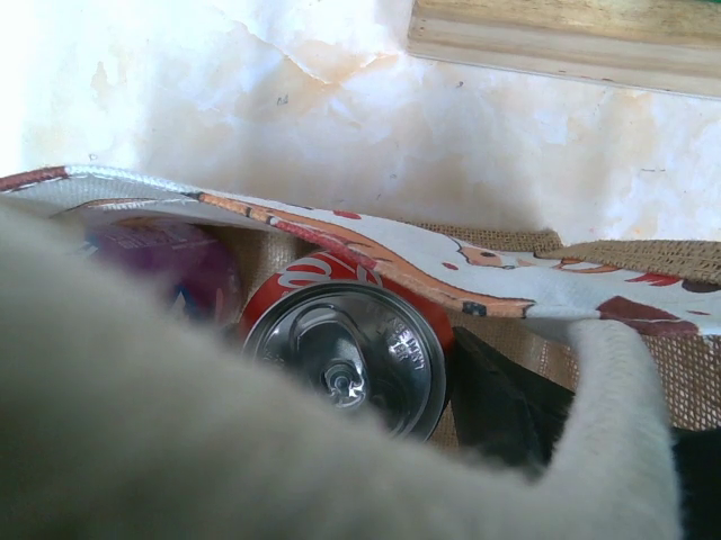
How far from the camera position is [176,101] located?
0.710 ft

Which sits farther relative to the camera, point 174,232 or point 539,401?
point 174,232

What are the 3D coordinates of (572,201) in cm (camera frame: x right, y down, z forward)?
(10.6, -3.6, 21.9)

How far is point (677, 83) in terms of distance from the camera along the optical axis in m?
0.199

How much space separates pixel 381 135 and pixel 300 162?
0.138 ft

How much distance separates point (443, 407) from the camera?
0.265ft

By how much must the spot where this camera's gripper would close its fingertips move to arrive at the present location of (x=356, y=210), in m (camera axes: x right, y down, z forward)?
(0.002, -0.052, 0.072)

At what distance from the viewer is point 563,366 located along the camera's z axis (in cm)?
22.6

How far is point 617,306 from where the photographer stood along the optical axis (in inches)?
3.11

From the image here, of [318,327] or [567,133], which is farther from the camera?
[567,133]

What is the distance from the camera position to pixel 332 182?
22.0cm

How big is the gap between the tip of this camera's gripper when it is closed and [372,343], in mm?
49

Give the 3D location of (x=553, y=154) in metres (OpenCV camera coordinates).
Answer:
(0.095, -0.059, 0.216)

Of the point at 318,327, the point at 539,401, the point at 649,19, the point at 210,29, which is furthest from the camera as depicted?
the point at 210,29

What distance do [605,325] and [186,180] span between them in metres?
0.204

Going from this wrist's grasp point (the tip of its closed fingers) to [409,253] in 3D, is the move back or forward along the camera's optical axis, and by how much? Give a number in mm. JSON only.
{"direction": "back", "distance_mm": 56}

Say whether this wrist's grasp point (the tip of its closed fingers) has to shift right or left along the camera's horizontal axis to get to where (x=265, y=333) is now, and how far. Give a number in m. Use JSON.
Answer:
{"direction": "left", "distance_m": 0.019}

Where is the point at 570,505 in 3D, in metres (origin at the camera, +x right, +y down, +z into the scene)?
(0.018, 0.020, 0.037)

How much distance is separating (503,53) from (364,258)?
15.8 centimetres

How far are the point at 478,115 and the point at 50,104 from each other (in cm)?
21.2

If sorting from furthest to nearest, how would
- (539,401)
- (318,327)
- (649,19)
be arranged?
(649,19) → (318,327) → (539,401)

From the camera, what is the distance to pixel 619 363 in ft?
0.203

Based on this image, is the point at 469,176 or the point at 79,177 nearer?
the point at 79,177

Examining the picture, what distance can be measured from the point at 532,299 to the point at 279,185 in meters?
0.166

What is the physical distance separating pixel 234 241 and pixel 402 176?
0.090 meters

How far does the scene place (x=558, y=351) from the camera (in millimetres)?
225

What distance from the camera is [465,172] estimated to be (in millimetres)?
218
